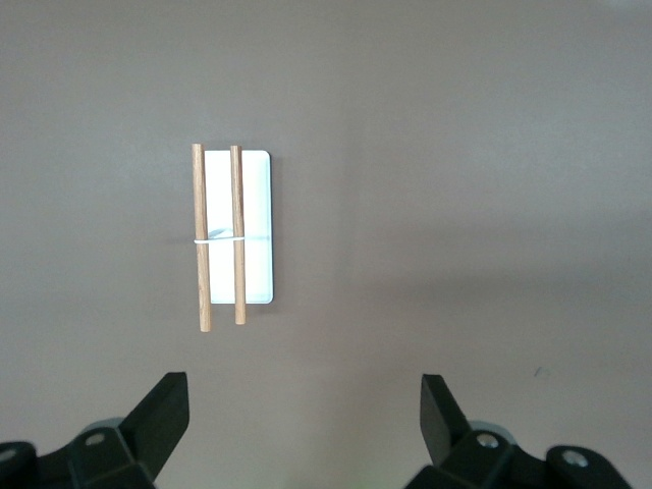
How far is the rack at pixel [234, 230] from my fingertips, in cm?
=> 40 centimetres
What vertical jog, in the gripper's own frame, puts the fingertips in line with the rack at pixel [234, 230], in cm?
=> 5 centimetres up
